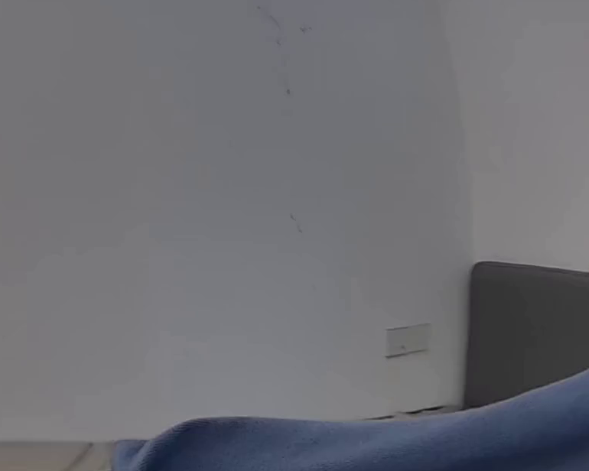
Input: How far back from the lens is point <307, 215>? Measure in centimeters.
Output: 131.5
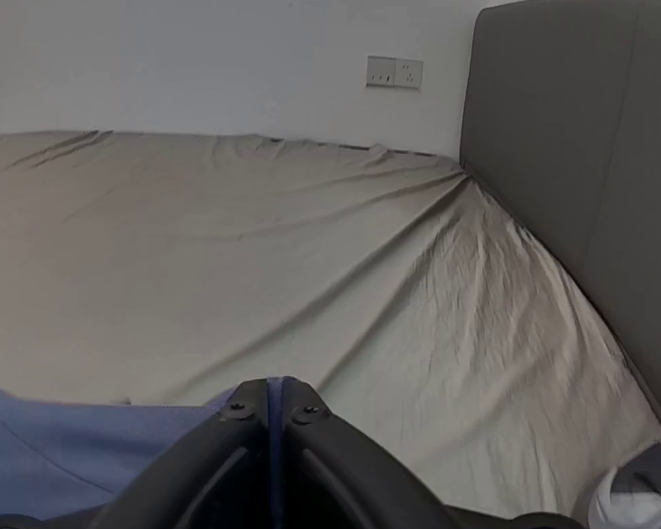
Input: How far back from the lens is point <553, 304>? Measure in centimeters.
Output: 56.1
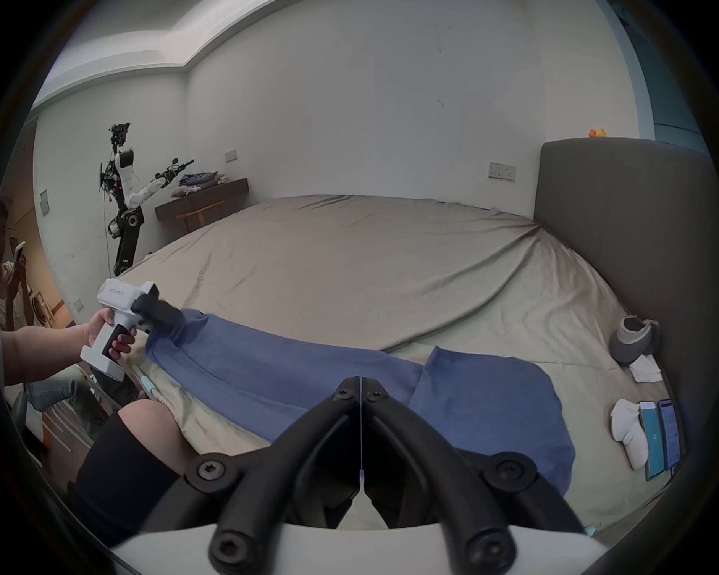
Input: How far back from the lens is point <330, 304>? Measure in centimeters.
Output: 41.0
